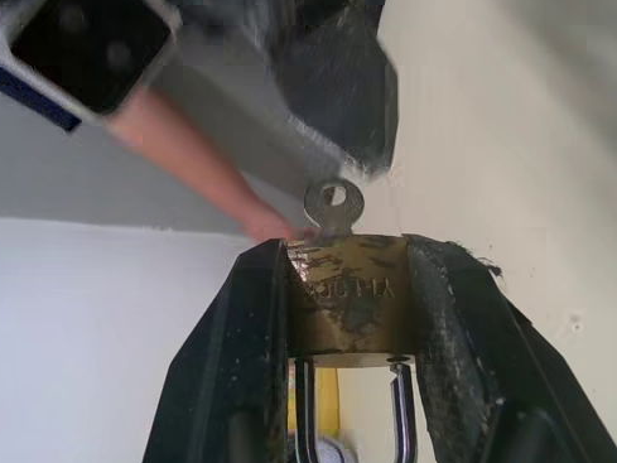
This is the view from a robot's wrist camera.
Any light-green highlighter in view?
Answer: No
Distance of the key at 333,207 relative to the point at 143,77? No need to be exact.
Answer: 10 centimetres
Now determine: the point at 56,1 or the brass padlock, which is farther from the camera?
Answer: The point at 56,1
